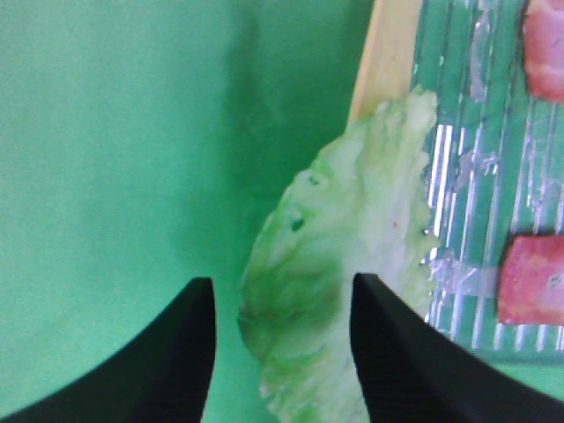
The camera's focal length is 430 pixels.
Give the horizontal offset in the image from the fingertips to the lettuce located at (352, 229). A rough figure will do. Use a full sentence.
To be in line with the lettuce located at (352, 229), the fingertips should slide 0.02 metres right.
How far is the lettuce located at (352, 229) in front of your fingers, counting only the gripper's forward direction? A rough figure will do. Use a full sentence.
In the gripper's forward direction, the gap from the tips to the lettuce located at (352, 229) measures 0.01 metres.
